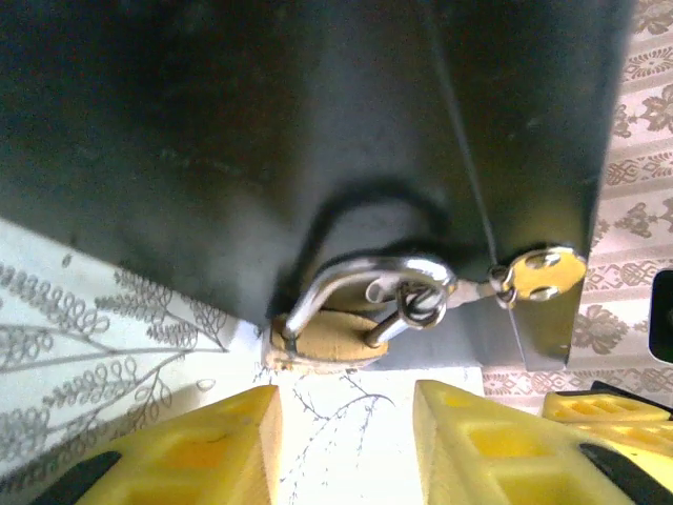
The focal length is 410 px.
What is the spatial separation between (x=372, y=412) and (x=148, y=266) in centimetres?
14.3

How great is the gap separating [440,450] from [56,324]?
0.070 metres

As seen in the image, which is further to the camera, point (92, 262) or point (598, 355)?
point (598, 355)

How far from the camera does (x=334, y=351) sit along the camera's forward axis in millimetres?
103

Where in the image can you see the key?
(542,276)

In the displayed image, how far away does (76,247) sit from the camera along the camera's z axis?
0.246 feet

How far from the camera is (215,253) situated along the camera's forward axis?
75 mm

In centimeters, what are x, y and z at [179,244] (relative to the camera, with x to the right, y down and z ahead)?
(-2.9, -0.2, 7.2)

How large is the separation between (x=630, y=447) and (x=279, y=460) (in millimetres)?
103

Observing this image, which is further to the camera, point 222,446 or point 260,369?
point 260,369

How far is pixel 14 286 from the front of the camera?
66 millimetres

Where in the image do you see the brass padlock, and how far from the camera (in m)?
[321, 343], 0.101 m

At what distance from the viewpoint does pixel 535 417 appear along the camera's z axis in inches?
2.85

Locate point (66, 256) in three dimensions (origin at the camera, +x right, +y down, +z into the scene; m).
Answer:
(-0.050, 0.001, 0.074)

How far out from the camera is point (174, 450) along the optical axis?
71 millimetres

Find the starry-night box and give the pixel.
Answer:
[263, 136]

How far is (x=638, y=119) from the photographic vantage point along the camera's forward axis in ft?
1.830

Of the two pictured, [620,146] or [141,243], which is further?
[620,146]

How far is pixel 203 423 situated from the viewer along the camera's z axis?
0.240 ft
